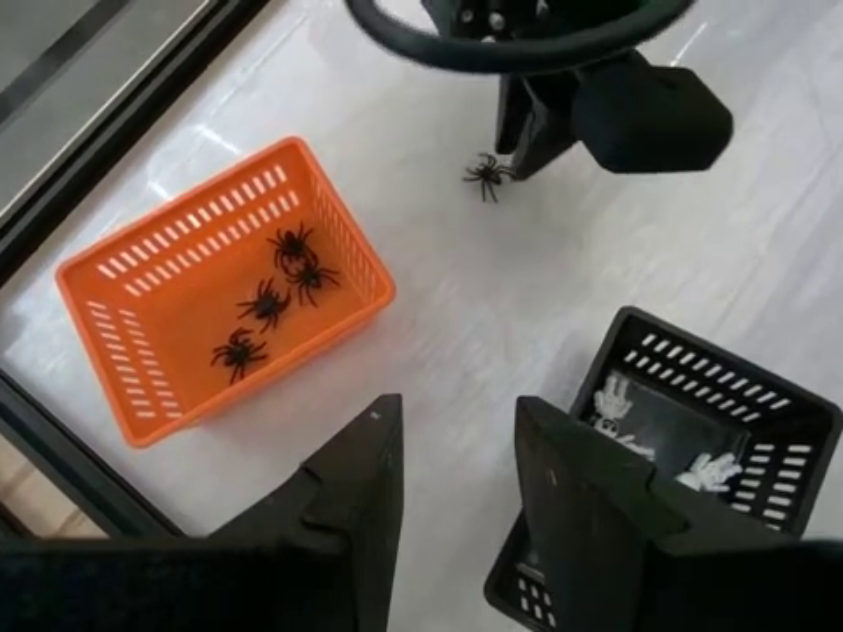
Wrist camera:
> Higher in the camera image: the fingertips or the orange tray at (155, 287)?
The orange tray at (155, 287).
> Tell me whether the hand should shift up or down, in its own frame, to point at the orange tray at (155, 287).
Down.
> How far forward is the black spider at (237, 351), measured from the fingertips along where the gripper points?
21.4 cm.
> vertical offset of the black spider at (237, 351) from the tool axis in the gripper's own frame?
Down by 7.7 cm.
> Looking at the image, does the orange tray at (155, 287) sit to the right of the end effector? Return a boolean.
False
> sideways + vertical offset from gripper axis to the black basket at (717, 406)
Right by 15.5 cm, then down by 9.2 cm.
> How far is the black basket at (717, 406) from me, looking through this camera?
30.5 cm.
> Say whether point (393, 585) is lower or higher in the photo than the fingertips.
Lower.
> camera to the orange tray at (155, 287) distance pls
34.5 cm.
